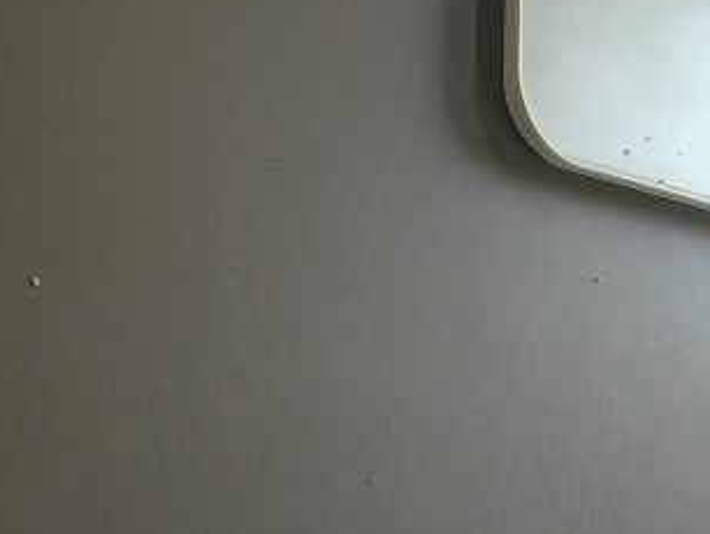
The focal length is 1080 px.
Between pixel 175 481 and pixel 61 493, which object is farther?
pixel 175 481

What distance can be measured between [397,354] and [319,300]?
0.039m

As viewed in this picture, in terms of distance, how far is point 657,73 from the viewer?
0.509 meters

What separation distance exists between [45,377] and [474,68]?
21.8cm

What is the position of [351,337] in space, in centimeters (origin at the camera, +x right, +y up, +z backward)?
(-0.2, -2.4, -38.3)

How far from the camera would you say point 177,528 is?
1.091 ft

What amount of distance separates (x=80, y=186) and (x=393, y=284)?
126 millimetres

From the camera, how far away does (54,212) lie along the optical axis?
316mm

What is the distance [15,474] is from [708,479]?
1.033 feet

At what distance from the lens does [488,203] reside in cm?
43.3

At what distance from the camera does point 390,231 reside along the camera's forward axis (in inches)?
15.73

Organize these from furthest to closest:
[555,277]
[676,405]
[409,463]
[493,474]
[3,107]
[676,405]
[555,277]
[493,474]
[409,463]
[3,107]

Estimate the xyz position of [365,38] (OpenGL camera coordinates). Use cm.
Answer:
(0.4, 8.5, -40.2)

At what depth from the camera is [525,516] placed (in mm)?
426

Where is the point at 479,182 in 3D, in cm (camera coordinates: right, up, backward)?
(4.8, 3.3, -43.1)

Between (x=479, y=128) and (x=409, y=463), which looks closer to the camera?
(x=409, y=463)

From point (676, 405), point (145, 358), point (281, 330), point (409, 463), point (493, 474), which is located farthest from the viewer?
point (676, 405)

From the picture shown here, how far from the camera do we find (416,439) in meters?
0.396

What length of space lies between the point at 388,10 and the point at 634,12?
14.7 cm

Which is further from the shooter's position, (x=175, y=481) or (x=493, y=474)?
(x=493, y=474)

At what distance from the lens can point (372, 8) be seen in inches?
16.00

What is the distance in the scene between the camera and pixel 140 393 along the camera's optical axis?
0.329m

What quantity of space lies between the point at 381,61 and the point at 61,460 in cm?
18.9
